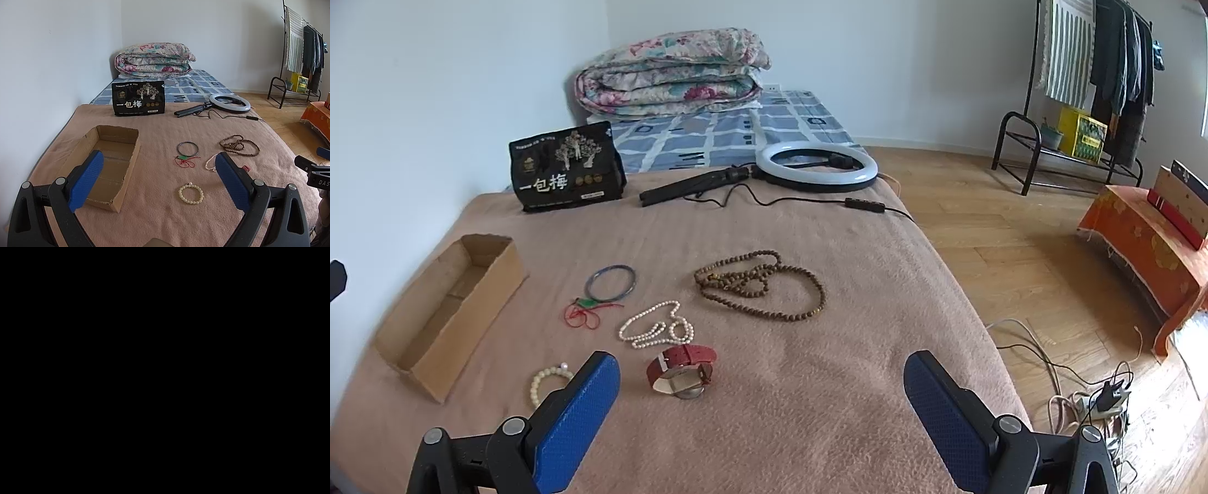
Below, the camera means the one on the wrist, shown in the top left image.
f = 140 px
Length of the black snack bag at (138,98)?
23.4 centimeters
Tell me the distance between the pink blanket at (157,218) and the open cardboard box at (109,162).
21.3 centimeters
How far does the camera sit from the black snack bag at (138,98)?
60.3 centimeters
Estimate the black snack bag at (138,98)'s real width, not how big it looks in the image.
15.1 centimeters
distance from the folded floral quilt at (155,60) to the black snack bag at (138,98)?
72.0 centimeters
